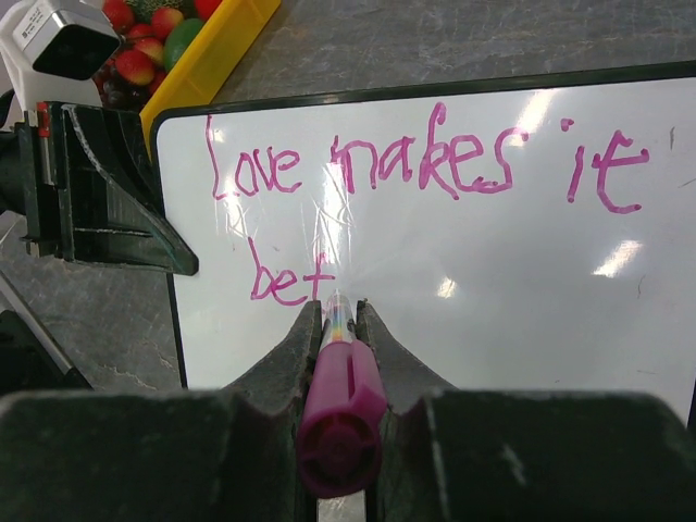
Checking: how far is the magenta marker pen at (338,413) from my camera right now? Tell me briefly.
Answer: Approximately 7.0 cm.
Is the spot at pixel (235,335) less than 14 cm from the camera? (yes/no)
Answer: No.
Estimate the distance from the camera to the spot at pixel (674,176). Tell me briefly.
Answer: The spot at pixel (674,176) sits about 15.9 cm away.
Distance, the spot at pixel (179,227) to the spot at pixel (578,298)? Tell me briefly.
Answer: Straight line: 23.1 cm.
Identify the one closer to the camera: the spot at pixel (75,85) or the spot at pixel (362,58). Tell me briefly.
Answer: It's the spot at pixel (75,85).
